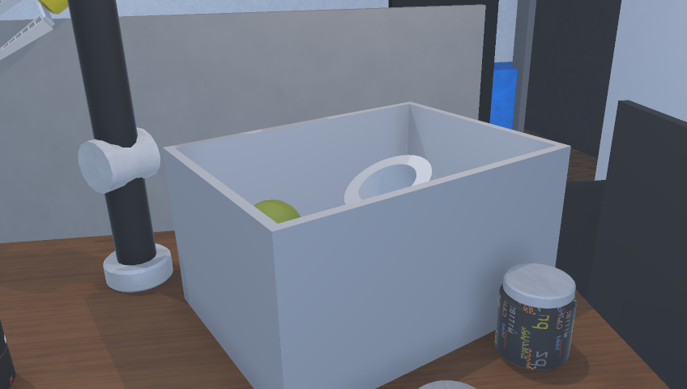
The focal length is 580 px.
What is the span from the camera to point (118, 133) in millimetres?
758

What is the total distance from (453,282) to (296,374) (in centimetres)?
20.5

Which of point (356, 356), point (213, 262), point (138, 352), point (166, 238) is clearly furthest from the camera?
point (166, 238)

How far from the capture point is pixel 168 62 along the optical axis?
1.063 meters

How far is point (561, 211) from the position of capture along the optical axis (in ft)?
2.377

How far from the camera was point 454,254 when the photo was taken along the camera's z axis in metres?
0.634

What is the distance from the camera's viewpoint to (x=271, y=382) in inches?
22.80

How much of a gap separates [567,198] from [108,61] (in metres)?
1.471

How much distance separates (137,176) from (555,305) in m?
0.554

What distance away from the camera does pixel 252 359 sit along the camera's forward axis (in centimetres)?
61.5

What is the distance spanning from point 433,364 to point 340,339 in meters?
0.147

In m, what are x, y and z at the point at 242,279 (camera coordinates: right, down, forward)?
(-0.102, 0.086, 0.583)

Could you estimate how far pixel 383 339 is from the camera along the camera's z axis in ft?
2.010

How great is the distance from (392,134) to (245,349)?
42.8 centimetres

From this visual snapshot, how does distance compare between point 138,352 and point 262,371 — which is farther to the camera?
point 138,352

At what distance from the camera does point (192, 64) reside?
42.09 inches

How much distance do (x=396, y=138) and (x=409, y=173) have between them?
19.4cm

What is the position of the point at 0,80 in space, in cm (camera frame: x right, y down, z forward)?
(-61.5, -20.4, 103.8)

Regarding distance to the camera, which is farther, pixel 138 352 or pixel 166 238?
pixel 166 238

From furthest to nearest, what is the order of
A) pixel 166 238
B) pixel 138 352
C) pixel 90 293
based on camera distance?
pixel 166 238 → pixel 90 293 → pixel 138 352

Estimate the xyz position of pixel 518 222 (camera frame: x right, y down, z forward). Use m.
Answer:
(0.205, 0.033, 0.681)

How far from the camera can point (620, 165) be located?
3.448ft
